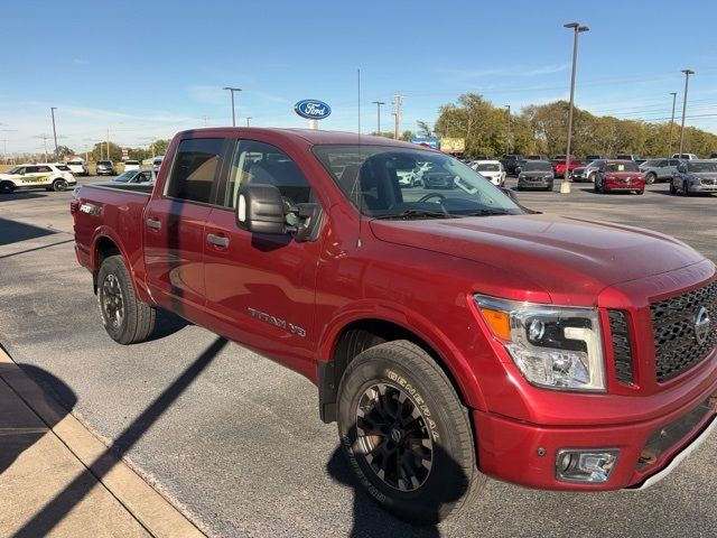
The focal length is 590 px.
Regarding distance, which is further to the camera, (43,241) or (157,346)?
(43,241)

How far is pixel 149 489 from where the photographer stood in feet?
9.81

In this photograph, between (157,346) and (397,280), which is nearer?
(397,280)

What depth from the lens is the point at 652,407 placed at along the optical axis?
2.29 m

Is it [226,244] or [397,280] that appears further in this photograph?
[226,244]

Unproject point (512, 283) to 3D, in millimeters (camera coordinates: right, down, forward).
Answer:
(595, 54, 2262)

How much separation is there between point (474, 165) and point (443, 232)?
29378mm

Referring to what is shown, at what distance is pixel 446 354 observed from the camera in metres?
2.40

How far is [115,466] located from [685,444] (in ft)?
9.32

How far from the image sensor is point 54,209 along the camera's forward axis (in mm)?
23016

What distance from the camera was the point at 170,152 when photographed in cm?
459

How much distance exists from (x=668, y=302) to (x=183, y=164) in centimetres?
340

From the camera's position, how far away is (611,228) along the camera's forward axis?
3.30 meters

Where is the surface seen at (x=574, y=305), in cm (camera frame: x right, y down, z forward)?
(82, 14, 221)

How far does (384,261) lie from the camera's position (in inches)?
106

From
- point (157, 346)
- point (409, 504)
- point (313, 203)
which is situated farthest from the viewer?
point (157, 346)

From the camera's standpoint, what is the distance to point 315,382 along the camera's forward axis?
3236mm

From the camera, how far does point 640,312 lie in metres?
2.28

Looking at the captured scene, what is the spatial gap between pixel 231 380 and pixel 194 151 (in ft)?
5.75

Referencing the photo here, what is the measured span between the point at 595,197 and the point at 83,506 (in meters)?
26.6

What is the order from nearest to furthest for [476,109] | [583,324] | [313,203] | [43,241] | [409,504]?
[583,324], [409,504], [313,203], [43,241], [476,109]

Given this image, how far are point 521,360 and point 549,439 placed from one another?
0.31 meters

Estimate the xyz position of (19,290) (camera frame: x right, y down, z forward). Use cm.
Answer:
(-449, 29, 775)
